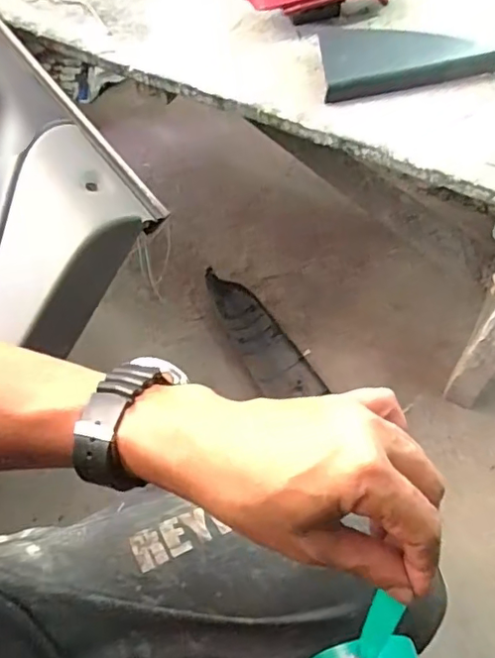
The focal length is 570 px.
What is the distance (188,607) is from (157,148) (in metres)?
0.879

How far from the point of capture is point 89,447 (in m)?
0.279

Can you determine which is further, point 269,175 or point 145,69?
point 269,175

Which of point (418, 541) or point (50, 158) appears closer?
point (418, 541)

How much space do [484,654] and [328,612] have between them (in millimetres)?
417

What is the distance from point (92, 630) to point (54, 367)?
0.598ft

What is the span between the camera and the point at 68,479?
70.7 centimetres

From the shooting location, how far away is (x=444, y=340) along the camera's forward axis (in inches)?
33.45

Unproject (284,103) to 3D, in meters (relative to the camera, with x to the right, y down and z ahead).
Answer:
(0.036, -0.221, 0.545)

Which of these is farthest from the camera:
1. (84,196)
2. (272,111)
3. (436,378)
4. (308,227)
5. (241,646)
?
(308,227)

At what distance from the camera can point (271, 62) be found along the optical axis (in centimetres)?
56.3

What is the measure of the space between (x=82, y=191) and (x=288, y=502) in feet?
1.059

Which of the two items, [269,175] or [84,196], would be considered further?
[269,175]

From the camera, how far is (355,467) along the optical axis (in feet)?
0.813

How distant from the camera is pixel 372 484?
0.247m

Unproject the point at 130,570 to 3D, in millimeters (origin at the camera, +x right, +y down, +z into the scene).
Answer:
(-78, 161, 389)

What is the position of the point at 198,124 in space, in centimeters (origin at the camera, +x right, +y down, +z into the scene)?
(-8.8, -37.0, 101.0)

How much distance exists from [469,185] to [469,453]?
1.391ft

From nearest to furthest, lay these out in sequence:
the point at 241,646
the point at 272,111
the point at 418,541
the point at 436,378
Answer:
the point at 418,541, the point at 241,646, the point at 272,111, the point at 436,378

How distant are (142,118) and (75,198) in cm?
67.8

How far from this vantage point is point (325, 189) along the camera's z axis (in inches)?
39.04

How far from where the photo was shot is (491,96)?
1.760 ft

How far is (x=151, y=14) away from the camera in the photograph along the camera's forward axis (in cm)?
60.8
